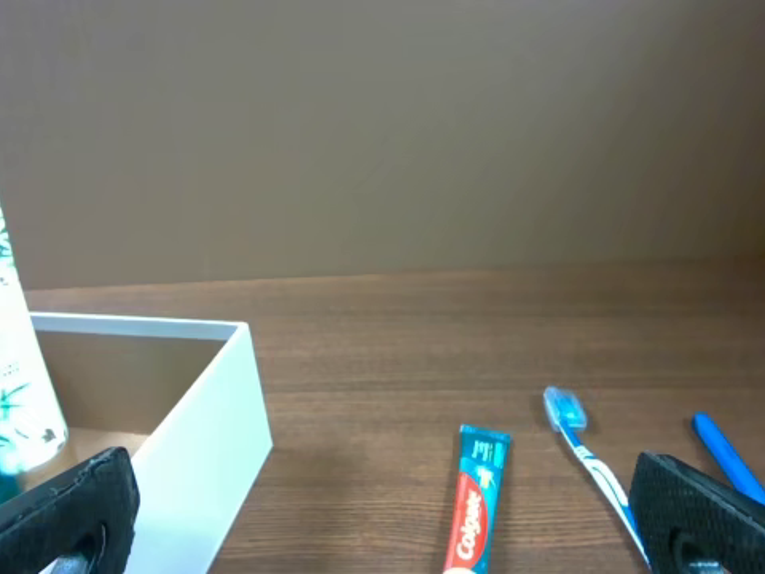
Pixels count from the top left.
Comparing the toothpaste tube seen at (475, 498) with the razor seen at (729, 464), which one lies closer to the fingertips of the gripper? -> the toothpaste tube
The toothpaste tube seen at (475, 498) doesn't move. Which way, right or left, does the toothbrush seen at (595, 455) need to travel in the image to reach it? -> left
